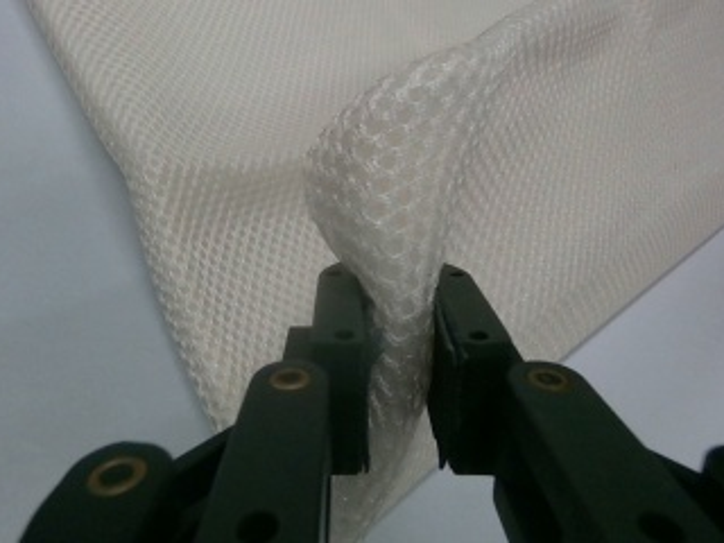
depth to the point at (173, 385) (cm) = 14.5
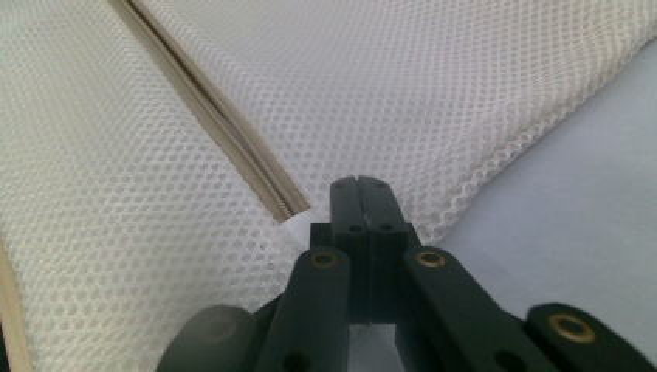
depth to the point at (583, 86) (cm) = 11.2
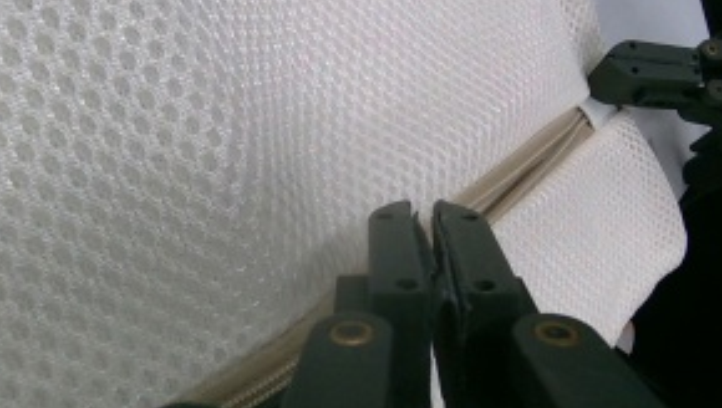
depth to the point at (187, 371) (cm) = 9.6
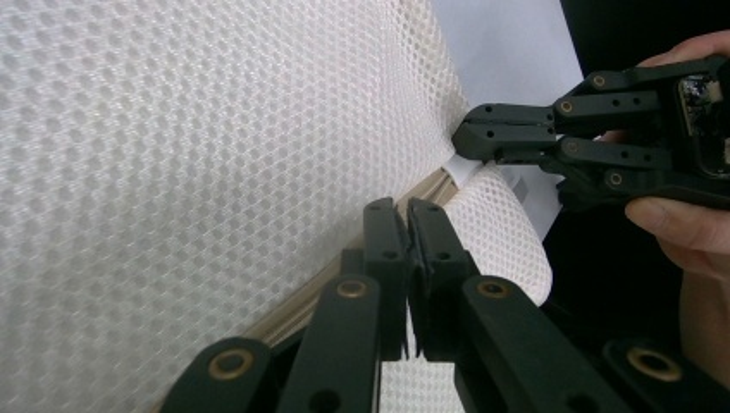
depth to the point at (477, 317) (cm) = 6.3
